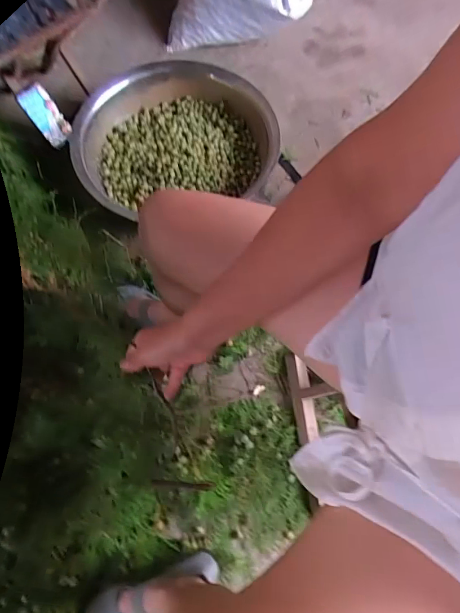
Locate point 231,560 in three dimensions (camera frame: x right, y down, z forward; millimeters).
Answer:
(3, 460, 722)

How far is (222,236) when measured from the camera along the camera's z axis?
0.438 meters

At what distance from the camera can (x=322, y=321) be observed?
0.476m

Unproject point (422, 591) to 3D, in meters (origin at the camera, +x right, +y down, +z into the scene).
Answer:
(0.158, 0.233, 0.327)

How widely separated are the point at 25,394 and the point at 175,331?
18.57 inches

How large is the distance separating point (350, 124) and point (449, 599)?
3.521ft

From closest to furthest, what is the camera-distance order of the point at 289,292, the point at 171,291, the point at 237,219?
the point at 289,292, the point at 237,219, the point at 171,291

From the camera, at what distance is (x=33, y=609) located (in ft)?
2.079

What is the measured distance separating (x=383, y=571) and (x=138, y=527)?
1.729 ft

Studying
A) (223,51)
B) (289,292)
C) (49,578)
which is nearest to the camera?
(289,292)

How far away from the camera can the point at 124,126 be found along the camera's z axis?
3.157 ft

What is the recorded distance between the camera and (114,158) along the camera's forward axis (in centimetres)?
93.5

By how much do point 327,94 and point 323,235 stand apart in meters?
0.911

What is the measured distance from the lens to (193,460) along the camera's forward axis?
0.771 m

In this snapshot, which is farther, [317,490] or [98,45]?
[98,45]

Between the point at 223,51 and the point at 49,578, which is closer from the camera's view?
the point at 49,578

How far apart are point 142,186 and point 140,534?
2.315 ft

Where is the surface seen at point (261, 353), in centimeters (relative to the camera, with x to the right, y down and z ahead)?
(6.8, 10.1, 85.3)

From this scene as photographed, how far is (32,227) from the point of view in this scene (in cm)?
90.4

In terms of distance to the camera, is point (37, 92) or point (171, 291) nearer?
point (171, 291)

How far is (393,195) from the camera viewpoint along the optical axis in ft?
1.003

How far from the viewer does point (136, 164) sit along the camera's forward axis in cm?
91.2

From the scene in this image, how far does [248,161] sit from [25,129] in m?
0.549
